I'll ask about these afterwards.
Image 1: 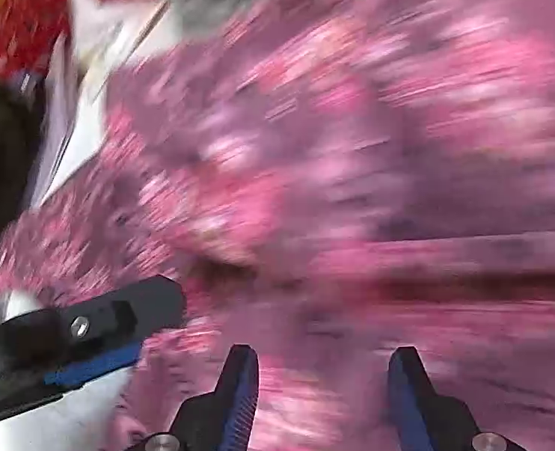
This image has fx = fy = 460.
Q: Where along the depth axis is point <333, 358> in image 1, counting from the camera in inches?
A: Looks like 6.2 in.
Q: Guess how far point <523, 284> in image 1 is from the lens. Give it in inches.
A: I'd estimate 4.8 in.
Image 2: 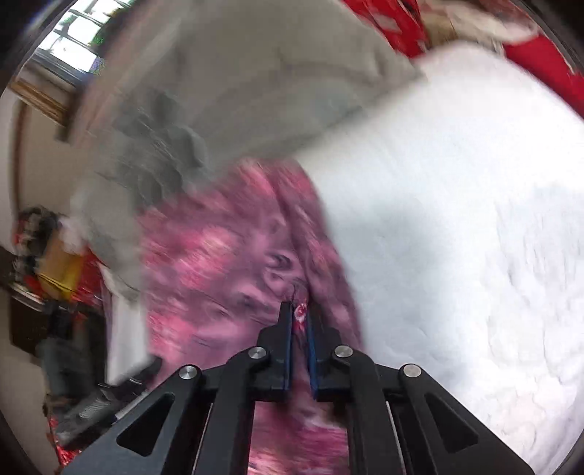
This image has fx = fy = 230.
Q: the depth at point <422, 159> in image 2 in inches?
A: Its depth is about 5.1 in.
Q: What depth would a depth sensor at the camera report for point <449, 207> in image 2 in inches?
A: Close to 4.2 in.
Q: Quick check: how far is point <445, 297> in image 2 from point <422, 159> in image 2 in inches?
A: About 3.7 in apart.
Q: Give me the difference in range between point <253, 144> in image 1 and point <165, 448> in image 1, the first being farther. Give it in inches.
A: 6.1 in more distance.
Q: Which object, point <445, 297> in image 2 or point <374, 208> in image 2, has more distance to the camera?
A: Point <374, 208> in image 2 lies farther out.
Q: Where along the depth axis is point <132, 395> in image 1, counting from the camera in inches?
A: About 8.6 in.
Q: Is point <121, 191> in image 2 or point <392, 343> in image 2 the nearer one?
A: Going with point <392, 343> in image 2.
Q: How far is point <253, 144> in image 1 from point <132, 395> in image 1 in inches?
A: They're about 5.7 in apart.
